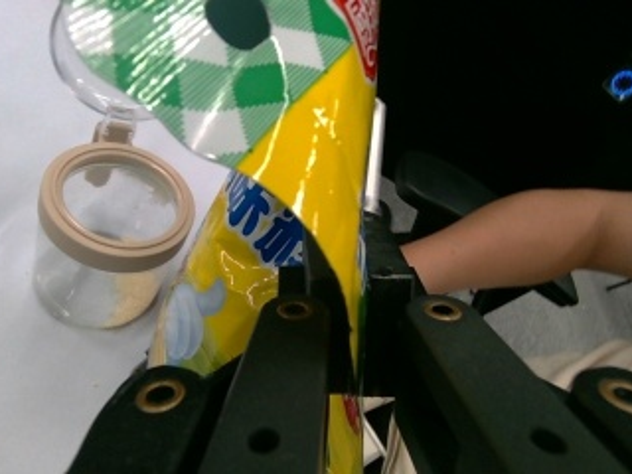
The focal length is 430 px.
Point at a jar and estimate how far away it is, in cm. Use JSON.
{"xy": [115, 200], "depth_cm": 25.2}
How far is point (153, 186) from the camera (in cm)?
26.4
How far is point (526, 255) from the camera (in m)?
0.39
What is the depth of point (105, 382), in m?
0.26
